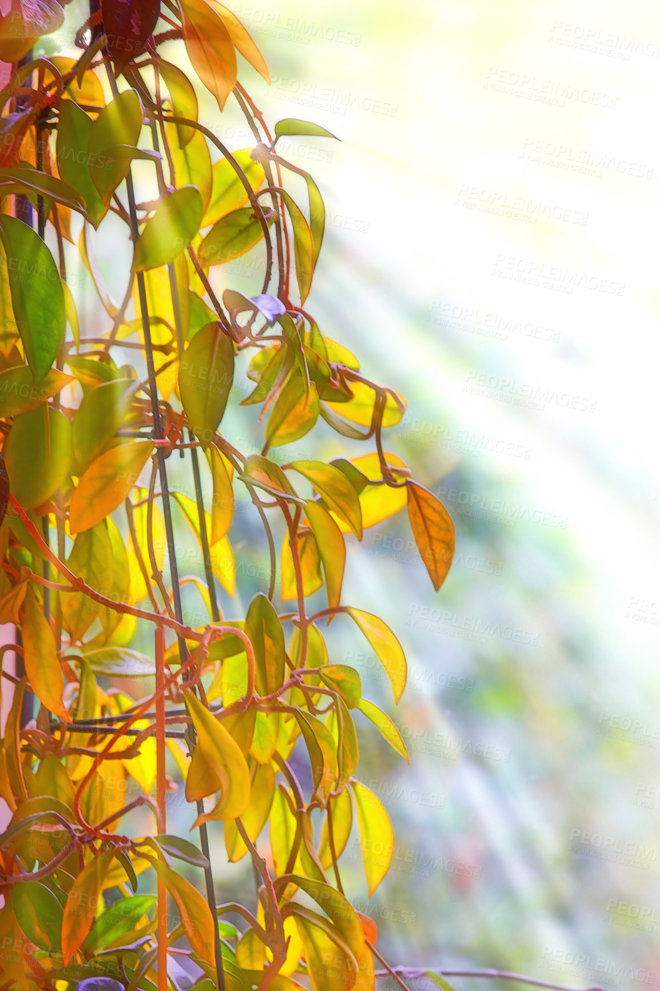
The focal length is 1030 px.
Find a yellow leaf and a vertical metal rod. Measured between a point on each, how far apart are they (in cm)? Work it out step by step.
Yellow leaf: pixel (43, 658), depth ≈ 57.9 cm
Vertical metal rod: pixel (167, 534), depth ≈ 57.2 cm
Difference in the image plane ≈ 10.0 cm
Depth difference = 57.9 - 57.2 = 0.7 cm
Distance = √(difference in the image plane² + depth difference²) = √(10.0² + 0.7²) = 10.0 cm
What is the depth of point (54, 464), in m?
0.563
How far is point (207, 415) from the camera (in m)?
0.551
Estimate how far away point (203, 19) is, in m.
0.573
